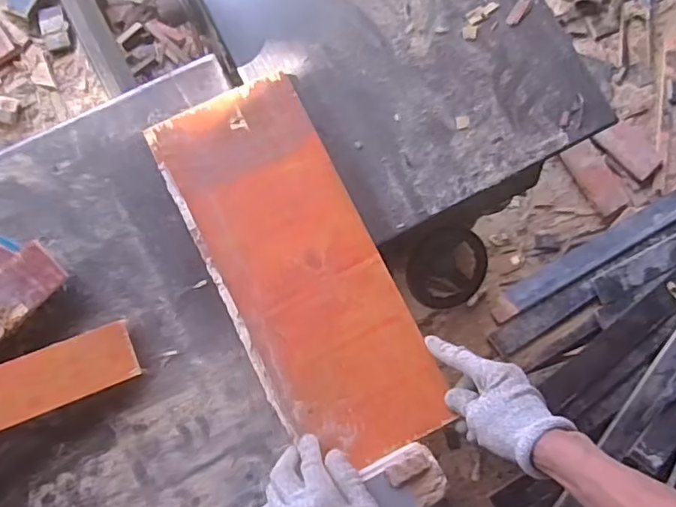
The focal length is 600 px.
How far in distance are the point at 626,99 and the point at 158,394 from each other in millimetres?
1426

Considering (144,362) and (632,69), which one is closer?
(144,362)

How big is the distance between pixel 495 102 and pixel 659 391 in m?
0.910

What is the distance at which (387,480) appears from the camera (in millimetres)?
610

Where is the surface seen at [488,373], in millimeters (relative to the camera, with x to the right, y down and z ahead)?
(153, 122, 611)

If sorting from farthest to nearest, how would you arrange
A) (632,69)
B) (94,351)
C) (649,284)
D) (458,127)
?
(632,69) → (649,284) → (458,127) → (94,351)

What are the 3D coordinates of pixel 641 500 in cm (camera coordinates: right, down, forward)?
(23.4, 19.0, 46.3)

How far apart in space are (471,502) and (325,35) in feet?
3.777

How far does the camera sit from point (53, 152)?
2.334ft

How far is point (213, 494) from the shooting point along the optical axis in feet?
2.157

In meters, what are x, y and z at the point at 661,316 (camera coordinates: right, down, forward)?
(0.738, 0.143, 1.373)

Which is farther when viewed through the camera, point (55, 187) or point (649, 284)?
point (649, 284)

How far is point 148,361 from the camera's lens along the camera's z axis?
0.673 meters

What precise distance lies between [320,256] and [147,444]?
11.04 inches

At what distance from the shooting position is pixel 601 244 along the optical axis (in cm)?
148.3

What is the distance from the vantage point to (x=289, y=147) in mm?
700

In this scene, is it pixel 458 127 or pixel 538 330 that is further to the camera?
pixel 538 330

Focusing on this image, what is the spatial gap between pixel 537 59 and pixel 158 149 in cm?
47.5

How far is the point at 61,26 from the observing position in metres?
0.788

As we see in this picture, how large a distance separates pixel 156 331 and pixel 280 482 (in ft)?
0.717

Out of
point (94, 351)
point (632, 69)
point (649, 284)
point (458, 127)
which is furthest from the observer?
point (632, 69)

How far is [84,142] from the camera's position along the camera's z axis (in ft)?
2.342

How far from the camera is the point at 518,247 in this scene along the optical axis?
58.33 inches
